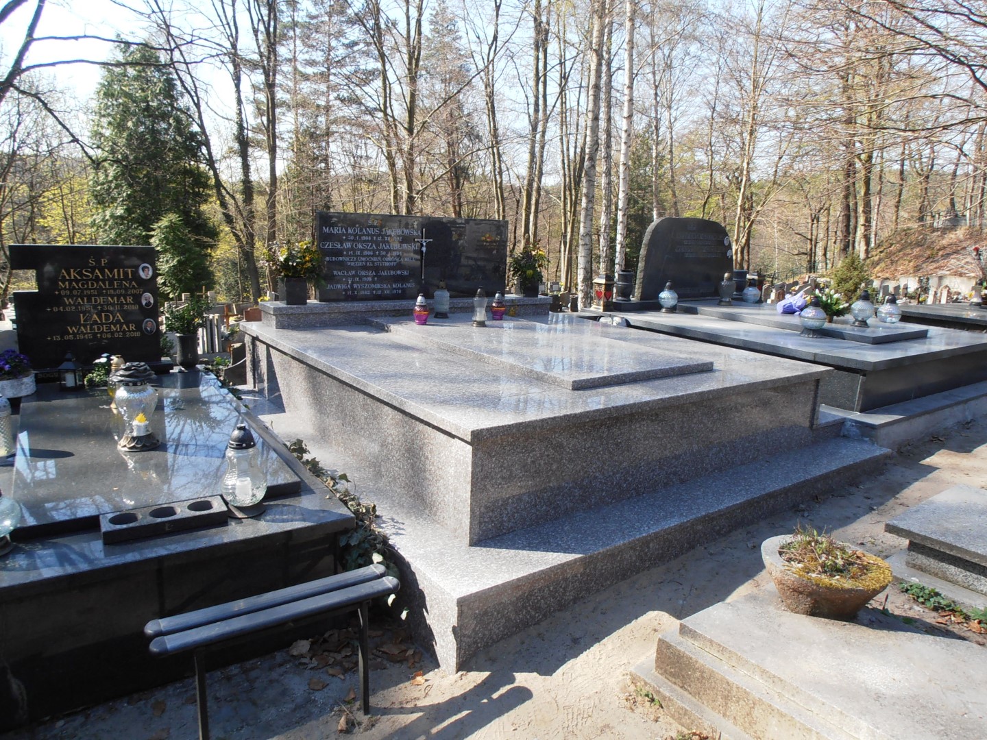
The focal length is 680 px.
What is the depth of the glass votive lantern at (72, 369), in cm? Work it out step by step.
Edge pixels: (68, 352), (73, 389)
Actual size ≈ 19.0 cm
Size in pixels = sqrt((73 - 68)^2 + (389 - 352)^2) = 37 px
Depth = focal length * actual size / size in pixels = 680 * 19.0 / 37 = 349.2 cm
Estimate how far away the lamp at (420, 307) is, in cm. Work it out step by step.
Edge pixels: (421, 292), (421, 325)
Actual size ≈ 22.7 cm
Size in pixels = 325 - 292 = 33 px
Depth = focal length * actual size / size in pixels = 680 * 22.7 / 33 = 467.8 cm
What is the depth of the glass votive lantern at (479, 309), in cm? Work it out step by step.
Edge pixels: (480, 287), (478, 326)
Actual size ≈ 27.5 cm
Size in pixels = sqrt((480 - 478)^2 + (326 - 287)^2) = 39 px
Depth = focal length * actual size / size in pixels = 680 * 27.5 / 39 = 479.5 cm
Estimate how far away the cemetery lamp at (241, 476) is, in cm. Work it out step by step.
Edge pixels: (243, 423), (243, 518)
Actual size ≈ 31.5 cm
Size in pixels = 518 - 423 = 95 px
Depth = focal length * actual size / size in pixels = 680 * 31.5 / 95 = 225.5 cm
